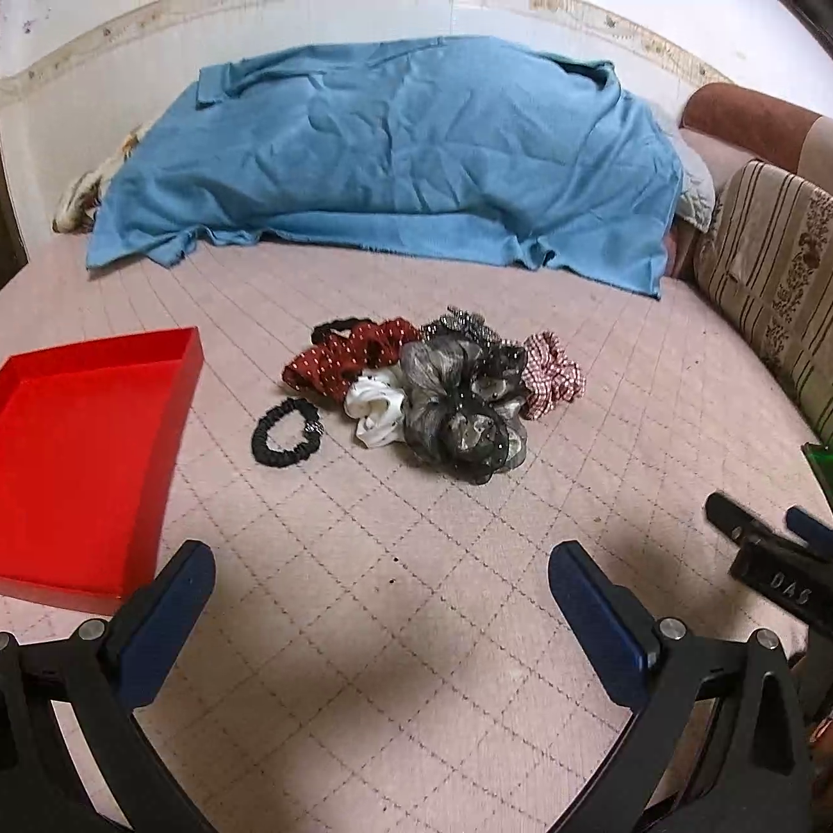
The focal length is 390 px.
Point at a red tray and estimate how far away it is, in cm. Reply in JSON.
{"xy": [65, 420], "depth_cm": 25.4}
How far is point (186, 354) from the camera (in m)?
0.271
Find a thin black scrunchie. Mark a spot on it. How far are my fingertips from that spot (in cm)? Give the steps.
Where the fingertips would meet: pixel (382, 532), depth ~ 13.1 cm
Thin black scrunchie: pixel (264, 455), depth ~ 25.3 cm
Forward = object depth - fingertip depth = 25.3 - 13.1 = 12.2 cm
Right of the fingertips ~ -7.9 cm
Down from the fingertips ~ -1.8 cm
Total distance = sqrt(forward**2 + right**2 + down**2) = sqrt(12.2**2 + (-7.9)**2 + (-1.8)**2) = 14.6 cm
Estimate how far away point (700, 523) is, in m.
0.227
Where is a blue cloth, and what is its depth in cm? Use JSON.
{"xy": [459, 148], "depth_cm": 44.0}
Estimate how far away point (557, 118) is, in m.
0.400
